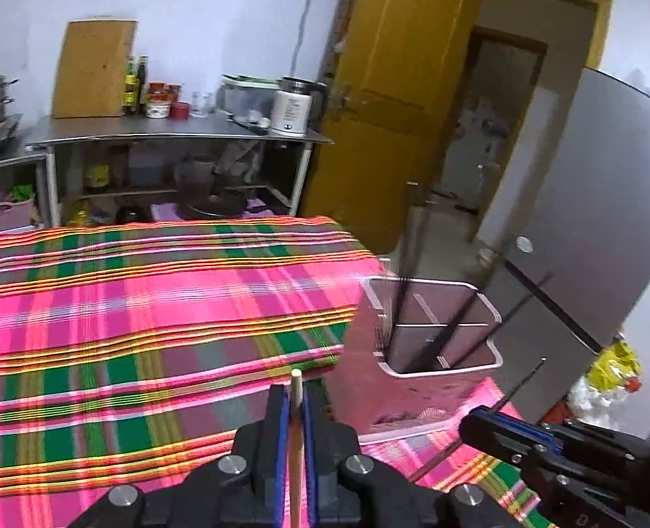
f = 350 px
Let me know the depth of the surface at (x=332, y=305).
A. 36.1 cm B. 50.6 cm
B
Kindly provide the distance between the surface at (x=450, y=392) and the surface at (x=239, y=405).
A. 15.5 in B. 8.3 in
B
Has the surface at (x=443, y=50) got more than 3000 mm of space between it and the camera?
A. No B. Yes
A
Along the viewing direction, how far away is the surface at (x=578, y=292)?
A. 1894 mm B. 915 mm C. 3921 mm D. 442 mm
B
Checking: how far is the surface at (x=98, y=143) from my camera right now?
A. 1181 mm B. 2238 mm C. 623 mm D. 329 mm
A
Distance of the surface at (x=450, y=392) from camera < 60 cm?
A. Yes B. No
A
